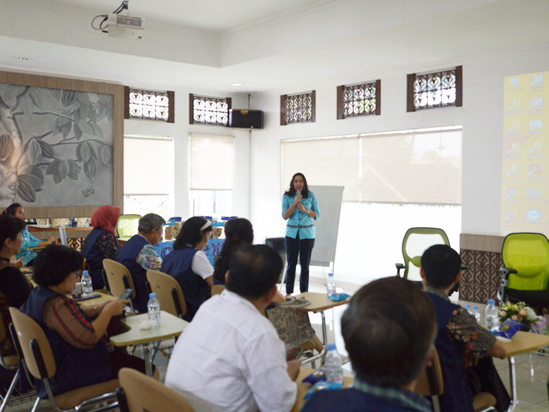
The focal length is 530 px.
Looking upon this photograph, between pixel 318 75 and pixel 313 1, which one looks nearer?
pixel 313 1

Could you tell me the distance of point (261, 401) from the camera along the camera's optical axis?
5.61 feet

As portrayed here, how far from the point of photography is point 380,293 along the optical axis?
1175 mm

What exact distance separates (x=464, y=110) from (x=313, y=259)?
3.13 m

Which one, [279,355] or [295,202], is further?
[295,202]

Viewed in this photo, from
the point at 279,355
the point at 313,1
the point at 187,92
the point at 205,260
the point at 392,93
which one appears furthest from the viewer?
the point at 187,92

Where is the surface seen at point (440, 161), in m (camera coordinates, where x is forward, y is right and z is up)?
(7.04, 2.22, 0.60)

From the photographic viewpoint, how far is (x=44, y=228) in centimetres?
740

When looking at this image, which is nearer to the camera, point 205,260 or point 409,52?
point 205,260

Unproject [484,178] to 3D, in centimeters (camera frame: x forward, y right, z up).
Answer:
(650, 260, 34)

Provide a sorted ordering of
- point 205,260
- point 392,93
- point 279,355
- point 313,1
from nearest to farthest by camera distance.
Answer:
1. point 279,355
2. point 205,260
3. point 313,1
4. point 392,93

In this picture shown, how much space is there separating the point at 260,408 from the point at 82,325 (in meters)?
1.21

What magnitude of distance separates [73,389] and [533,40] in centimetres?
564

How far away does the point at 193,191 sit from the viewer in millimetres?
9320

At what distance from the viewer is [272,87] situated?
29.3ft

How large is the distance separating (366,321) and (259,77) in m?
7.34

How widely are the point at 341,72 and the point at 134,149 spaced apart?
139 inches

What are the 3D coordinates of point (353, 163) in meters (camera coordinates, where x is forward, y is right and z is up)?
(8.09, 1.21, 0.66)

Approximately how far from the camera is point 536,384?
4059mm

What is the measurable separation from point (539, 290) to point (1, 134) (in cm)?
698

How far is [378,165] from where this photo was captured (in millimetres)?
7734

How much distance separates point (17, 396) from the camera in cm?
381

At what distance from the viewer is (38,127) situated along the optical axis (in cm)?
754
